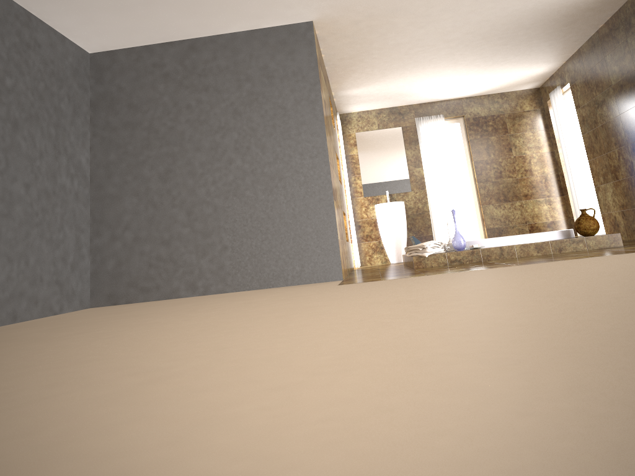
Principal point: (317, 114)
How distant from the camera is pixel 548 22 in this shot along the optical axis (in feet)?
20.0

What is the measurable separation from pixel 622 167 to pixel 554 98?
1.97 metres

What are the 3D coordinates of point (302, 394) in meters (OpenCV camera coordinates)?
(-0.03, 0.48, 0.92)

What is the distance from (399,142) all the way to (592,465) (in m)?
8.36

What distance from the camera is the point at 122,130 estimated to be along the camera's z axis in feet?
17.3

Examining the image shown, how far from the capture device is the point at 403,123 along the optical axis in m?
8.90

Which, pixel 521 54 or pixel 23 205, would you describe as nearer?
pixel 23 205

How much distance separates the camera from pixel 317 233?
15.9 feet

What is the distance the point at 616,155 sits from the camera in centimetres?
645

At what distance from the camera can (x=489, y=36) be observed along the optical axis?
6.31 m

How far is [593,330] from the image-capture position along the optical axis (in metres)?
1.20

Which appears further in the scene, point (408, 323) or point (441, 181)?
point (441, 181)

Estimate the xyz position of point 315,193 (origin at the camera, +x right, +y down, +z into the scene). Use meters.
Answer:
(-0.01, 0.73, 4.94)

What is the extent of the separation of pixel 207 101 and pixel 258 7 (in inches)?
42.0

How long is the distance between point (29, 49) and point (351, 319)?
3.85 metres

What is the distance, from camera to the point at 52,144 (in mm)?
4644

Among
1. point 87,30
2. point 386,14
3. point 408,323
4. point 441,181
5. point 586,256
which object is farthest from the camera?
point 441,181

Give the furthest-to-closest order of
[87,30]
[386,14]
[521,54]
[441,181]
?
[441,181]
[521,54]
[386,14]
[87,30]

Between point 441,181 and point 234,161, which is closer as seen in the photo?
point 234,161

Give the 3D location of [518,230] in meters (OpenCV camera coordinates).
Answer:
(3.12, 1.80, 8.30)

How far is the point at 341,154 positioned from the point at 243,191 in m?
3.81

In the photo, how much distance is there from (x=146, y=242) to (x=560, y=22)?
505 centimetres

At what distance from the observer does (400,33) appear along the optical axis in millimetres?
5923
